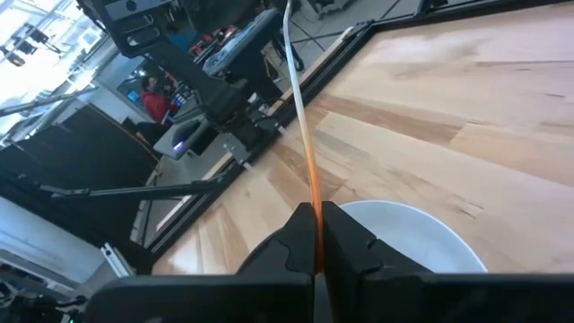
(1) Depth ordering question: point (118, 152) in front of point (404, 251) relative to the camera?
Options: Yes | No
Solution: No
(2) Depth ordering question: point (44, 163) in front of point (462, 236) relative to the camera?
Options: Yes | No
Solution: No
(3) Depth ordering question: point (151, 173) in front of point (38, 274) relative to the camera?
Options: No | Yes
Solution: No
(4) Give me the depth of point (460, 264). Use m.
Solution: 0.2 metres
